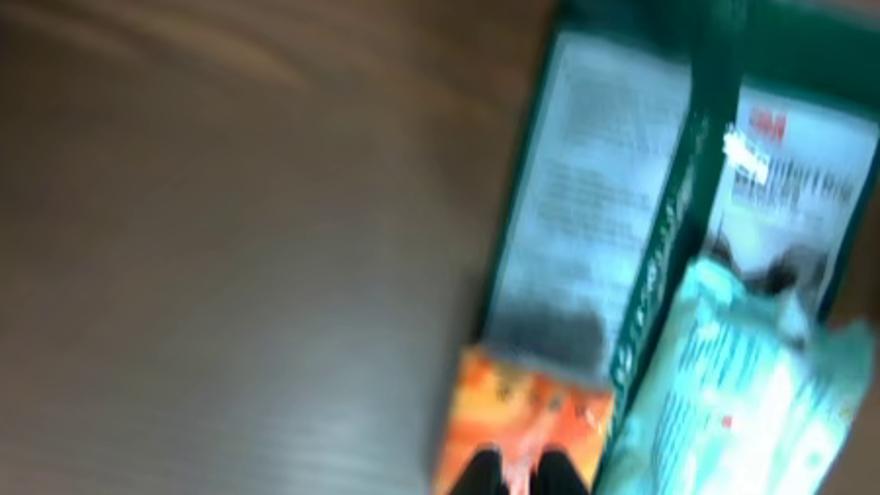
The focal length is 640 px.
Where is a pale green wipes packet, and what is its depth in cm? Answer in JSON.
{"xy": [728, 445], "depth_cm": 21.5}
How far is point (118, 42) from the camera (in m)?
0.222
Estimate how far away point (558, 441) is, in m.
0.206
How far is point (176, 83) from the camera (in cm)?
22.5
